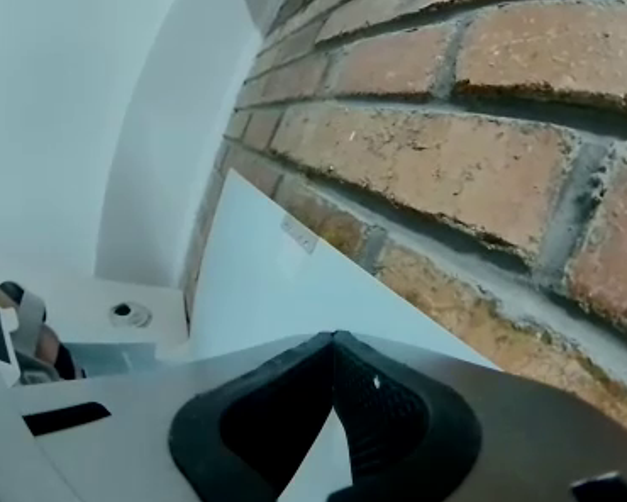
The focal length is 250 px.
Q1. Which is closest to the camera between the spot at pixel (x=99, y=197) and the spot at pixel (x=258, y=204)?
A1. The spot at pixel (x=258, y=204)

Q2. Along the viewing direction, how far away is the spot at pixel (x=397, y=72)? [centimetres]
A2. ~11.7 cm

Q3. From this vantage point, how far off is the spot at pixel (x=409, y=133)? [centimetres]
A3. ~10.7 cm

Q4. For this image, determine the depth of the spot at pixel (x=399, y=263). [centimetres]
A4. ~10.4 cm

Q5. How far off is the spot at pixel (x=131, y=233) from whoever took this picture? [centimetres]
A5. ~49.0 cm

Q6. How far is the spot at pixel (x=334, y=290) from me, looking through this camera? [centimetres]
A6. ~13.7 cm

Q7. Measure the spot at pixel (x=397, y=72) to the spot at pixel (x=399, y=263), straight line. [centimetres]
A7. ~10.6 cm

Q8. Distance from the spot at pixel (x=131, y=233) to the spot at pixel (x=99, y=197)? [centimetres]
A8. ~10.0 cm

